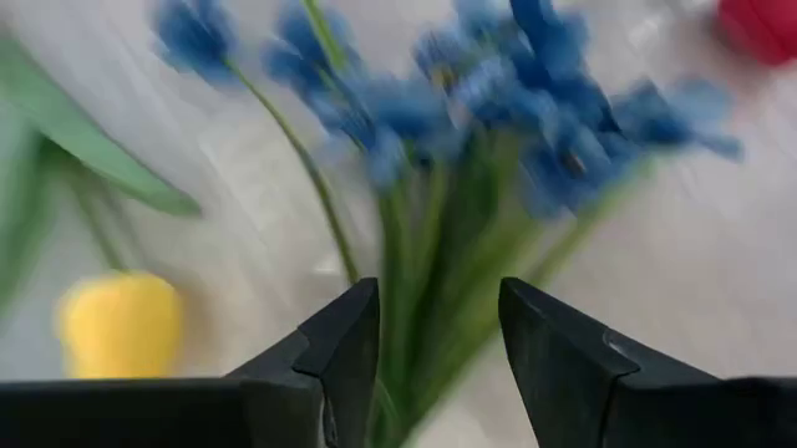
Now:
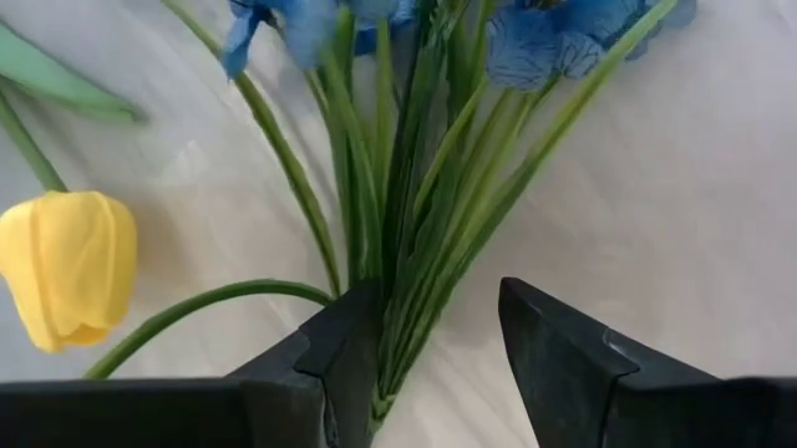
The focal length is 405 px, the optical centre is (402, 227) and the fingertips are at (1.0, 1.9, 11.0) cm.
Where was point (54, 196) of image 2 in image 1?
[117, 276]
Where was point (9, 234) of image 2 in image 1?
[83, 309]
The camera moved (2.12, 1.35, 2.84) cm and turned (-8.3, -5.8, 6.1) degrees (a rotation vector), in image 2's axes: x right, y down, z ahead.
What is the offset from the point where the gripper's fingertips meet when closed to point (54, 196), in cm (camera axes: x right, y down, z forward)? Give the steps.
In image 1: (117, 276)
Lens distortion: small
Without the rotation = (117, 276) rotated by (8.3, 5.8, -6.1) degrees = (180, 242)
Parallax in x = 180 - 54 = 126 px
Pixels from centre = 180 - 402 = -222 px
Depth = (focal length · move right - pixels from centre · move ahead) / parallax = (405 · 2.12 - (-222) · 2.84) / 126 = (858.6 - (-630.48)) / 126 = 1489.08 / 126 = 11.8 cm
Right of the camera ≈ -10.3 cm
Down from the camera ≈ -0.9 cm
Offset = (right, down, depth) - fingertips = (-10.3, -0.9, 11.8) - (1.0, 1.9, 11.0) = (-11.3, -2.8, 0.8) cm
Would the fingertips close on that exact spot? no
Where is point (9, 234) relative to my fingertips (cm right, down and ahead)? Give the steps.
In image 1: (83, 309)
Lens distortion: small
Without the rotation = (83, 309) rotated by (8.3, 5.8, -6.1) degrees = (157, 274)
Parallax in x = 157 - 9 = 148 px
Pixels from centre = 157 - 402 = -245 px
Depth = (focal length · move right - pixels from centre · move ahead) / parallax = (405 · 2.12 - (-245) · 2.84) / 148 = (858.6 - (-695.8)) / 148 = 1554.4 / 148 = 10.5 cm
Right of the camera = (x - centre x) · depth / focal length = (9 - 402) · 10.5 / 405 = -10.2 cm
Down from the camera = (y - centre y) · depth / focal length = (234 - 227) · 10.5 / 405 = 0.2 cm
Offset = (right, down, depth) - fingertips = (-10.2, 0.2, 10.5) - (1.0, 1.9, 11.0) = (-11.2, -1.7, -0.5) cm
Would the fingertips close on that exact spot? no
